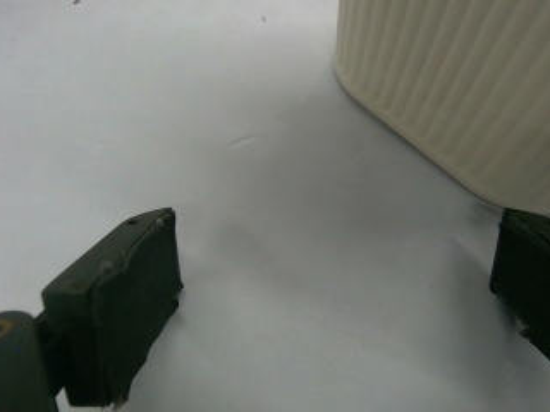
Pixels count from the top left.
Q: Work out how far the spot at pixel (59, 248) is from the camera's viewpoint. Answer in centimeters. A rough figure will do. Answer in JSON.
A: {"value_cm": 11}
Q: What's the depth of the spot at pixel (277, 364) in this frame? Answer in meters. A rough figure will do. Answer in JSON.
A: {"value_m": 0.09}
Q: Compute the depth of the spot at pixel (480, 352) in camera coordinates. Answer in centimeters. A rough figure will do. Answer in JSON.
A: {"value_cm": 9}
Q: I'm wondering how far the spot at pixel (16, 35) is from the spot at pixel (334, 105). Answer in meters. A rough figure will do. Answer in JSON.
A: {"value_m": 0.13}
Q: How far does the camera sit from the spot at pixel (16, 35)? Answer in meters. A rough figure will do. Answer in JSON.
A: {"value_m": 0.16}
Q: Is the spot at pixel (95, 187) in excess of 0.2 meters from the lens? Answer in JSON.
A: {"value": false}
